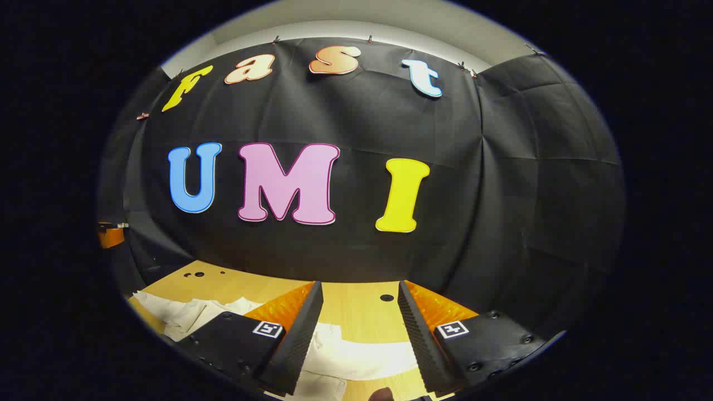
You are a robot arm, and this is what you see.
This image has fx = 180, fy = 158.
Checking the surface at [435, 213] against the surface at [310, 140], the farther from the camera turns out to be the surface at [435, 213].
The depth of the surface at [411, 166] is 24 inches.
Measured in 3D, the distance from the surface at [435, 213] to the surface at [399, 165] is 11 inches.
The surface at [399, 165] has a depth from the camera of 24 inches.
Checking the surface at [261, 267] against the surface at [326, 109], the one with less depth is the surface at [326, 109].
